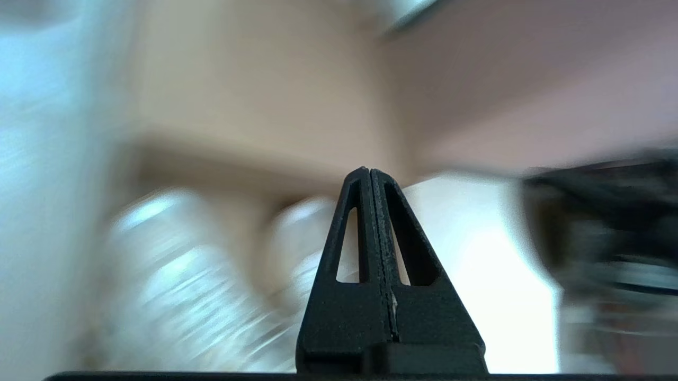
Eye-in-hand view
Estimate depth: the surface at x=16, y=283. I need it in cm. 30.5 centimeters
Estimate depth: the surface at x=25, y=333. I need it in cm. 29.9 centimeters
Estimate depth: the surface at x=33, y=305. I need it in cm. 30.8 centimeters
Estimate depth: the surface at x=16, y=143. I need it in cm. 32.7 centimeters
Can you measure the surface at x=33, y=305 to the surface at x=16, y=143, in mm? 153 millimeters
